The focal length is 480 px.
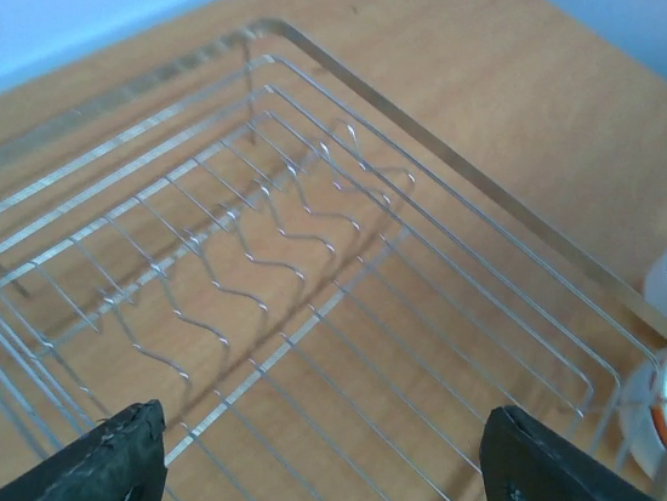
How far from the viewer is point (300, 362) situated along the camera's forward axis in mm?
363

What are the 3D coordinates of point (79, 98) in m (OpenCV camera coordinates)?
(-0.241, -0.144, 0.444)

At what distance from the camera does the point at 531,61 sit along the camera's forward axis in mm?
609

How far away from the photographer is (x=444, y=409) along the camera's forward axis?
0.367 m

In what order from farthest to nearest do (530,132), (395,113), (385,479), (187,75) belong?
(530,132) → (187,75) → (395,113) → (385,479)

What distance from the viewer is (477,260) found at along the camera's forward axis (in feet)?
1.445

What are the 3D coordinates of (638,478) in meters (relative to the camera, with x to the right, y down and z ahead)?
(0.233, 0.174, 0.362)

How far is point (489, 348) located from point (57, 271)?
13.94 inches

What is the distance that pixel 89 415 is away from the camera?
0.315 m

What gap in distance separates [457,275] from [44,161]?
0.377 m

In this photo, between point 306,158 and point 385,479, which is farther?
point 306,158

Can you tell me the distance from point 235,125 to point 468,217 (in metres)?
0.244

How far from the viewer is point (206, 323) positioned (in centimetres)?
36.3

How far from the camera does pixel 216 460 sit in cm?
31.3

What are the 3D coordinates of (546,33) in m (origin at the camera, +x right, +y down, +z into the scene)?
(0.285, -0.291, 0.646)

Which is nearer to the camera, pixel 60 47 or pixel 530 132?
pixel 60 47

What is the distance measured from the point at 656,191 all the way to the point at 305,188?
0.397 meters

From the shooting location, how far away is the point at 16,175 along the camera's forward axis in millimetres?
393

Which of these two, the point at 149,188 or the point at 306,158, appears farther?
the point at 306,158

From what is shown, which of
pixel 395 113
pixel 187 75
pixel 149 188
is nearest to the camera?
pixel 395 113

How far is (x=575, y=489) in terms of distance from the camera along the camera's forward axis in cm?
6.1

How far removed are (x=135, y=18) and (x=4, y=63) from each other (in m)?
0.141

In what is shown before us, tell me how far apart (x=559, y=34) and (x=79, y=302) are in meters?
0.668
